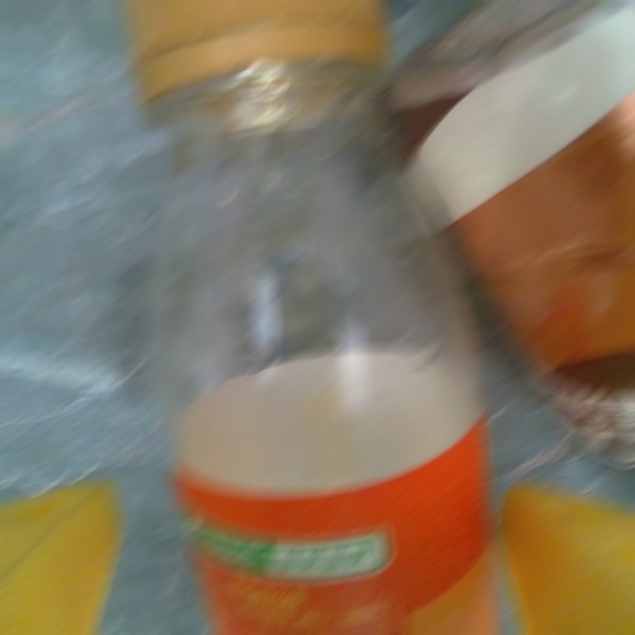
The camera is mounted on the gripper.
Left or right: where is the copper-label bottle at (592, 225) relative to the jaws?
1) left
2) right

2

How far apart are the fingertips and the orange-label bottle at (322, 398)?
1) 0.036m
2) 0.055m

1

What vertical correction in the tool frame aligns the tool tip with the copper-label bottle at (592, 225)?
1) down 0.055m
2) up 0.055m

2

